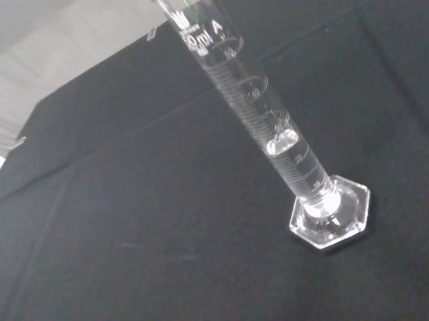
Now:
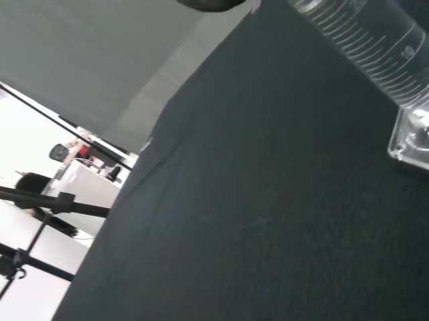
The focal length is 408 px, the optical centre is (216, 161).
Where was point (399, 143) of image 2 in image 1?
[296, 223]
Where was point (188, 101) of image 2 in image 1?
[73, 110]
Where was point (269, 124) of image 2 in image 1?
[183, 170]
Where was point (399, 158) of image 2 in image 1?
[296, 233]
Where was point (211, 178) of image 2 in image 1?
[124, 206]
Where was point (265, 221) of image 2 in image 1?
[190, 258]
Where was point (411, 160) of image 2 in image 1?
[304, 236]
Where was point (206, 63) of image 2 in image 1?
[93, 73]
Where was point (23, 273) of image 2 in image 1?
out of view
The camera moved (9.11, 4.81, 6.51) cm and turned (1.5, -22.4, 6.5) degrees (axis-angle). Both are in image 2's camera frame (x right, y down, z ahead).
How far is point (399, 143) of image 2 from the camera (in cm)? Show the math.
In image 1: (296, 223)
Lens distortion: small
With the camera's turn undone = (296, 223) rotated by (-1.5, 22.4, -6.5) degrees = (496, 225)
Shift in x = 496 - 399 = 97 px
Pixels from centre = 496 - 216 = 280 px
Depth = (focal length * move right - pixels from centre * move ahead) / shift = (408 * 9.11 - 280 * 6.51) / 97 = (3716.88 - 1822.8) / 97 = 1894.08 / 97 = 19.5 cm
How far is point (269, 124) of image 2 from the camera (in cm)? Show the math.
In image 1: (183, 170)
Lens distortion: small
With the camera's turn undone = (183, 170) rotated by (-1.5, 22.4, -6.5) degrees = (348, 176)
Shift in x = 348 - 269 = 79 px
Pixels from centre = 348 - 216 = 132 px
Depth = (focal length * move right - pixels from centre * move ahead) / shift = (408 * 9.11 - 132 * 6.51) / 79 = (3716.88 - 859.32) / 79 = 2857.56 / 79 = 36.2 cm
